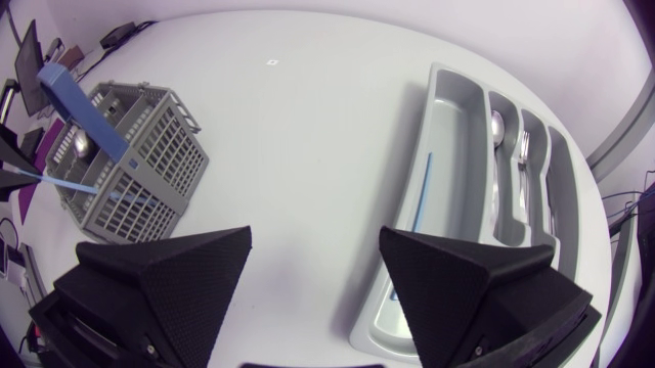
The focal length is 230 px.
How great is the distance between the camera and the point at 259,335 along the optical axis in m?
0.174

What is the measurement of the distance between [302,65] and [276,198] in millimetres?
244

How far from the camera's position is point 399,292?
0.081m

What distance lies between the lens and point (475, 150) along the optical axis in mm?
239

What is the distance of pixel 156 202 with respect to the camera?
0.192 m

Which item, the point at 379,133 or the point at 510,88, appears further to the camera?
the point at 510,88

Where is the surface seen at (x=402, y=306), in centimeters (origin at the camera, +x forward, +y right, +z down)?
(7.7, 3.4, 5.3)

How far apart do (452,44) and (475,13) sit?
4.22 inches

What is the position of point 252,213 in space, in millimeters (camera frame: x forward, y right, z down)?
(239, -70, 44)

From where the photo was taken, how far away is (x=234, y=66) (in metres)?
0.379

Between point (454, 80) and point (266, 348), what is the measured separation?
1.320 ft

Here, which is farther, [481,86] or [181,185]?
[481,86]

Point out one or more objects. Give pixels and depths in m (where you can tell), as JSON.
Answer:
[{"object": "spoon", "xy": [495, 129], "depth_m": 0.262}, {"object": "fork", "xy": [524, 153]}]

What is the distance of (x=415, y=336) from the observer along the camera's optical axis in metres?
0.066

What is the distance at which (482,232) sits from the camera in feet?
0.556

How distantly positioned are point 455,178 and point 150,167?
33.0 cm

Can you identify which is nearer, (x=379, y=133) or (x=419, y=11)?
(x=379, y=133)

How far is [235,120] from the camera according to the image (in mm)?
308
